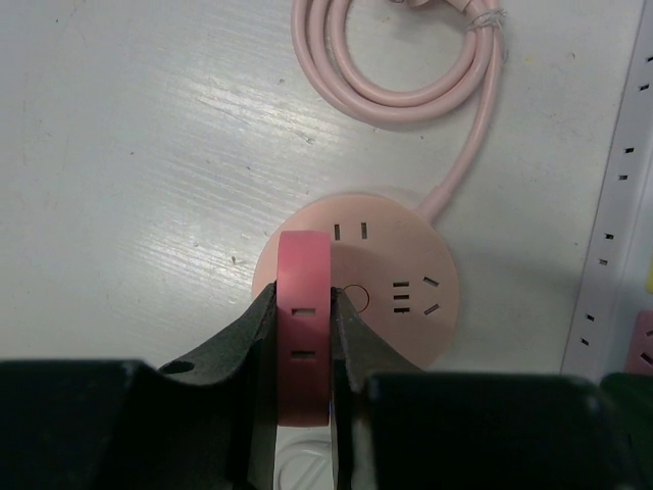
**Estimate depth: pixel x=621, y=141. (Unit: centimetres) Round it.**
19 centimeters

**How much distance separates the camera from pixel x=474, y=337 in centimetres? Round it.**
22 centimeters

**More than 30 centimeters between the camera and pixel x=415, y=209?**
nope

